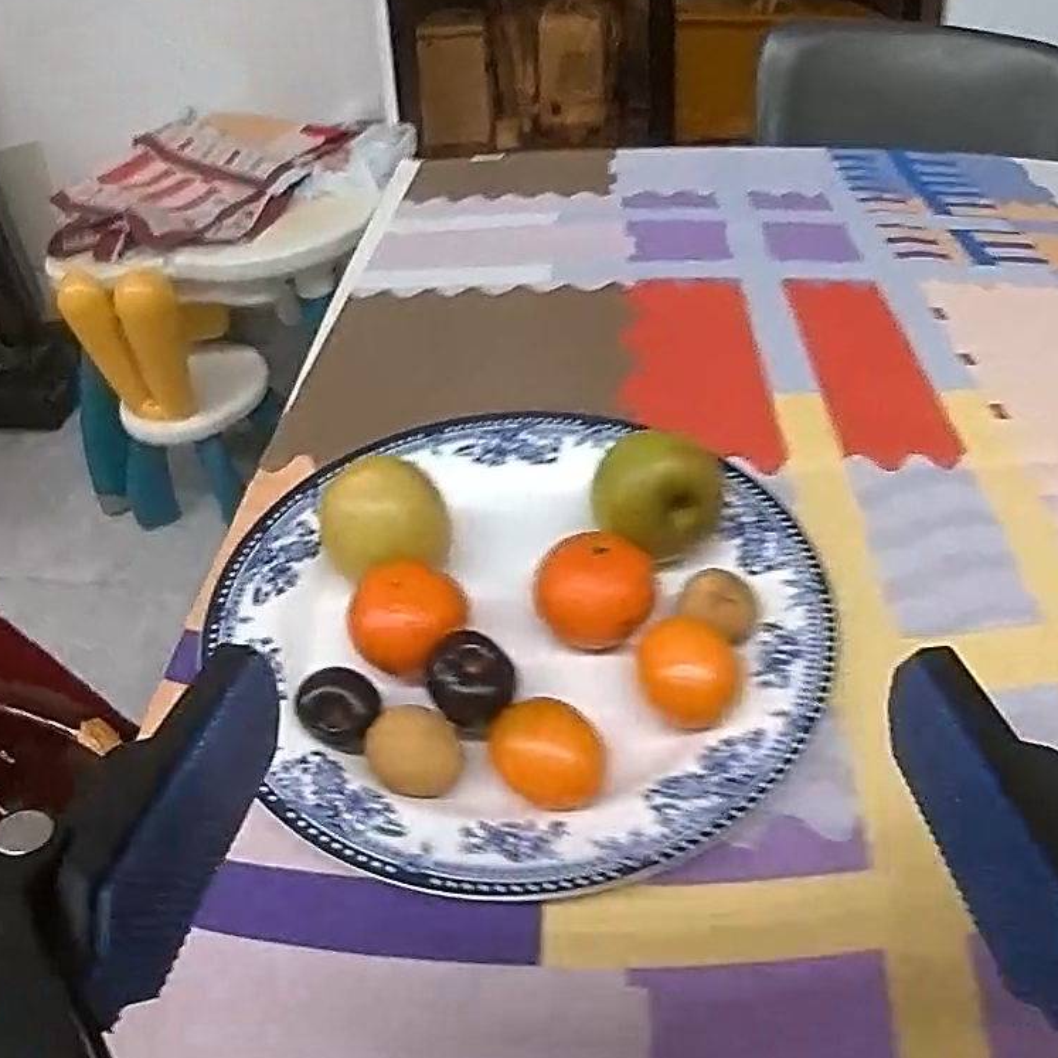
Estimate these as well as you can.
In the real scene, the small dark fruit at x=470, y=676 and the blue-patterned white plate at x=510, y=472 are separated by 12.6 cm, point to point.
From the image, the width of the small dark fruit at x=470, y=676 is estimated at 2.7 cm.
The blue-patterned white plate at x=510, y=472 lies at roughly 35.9 cm from the camera.
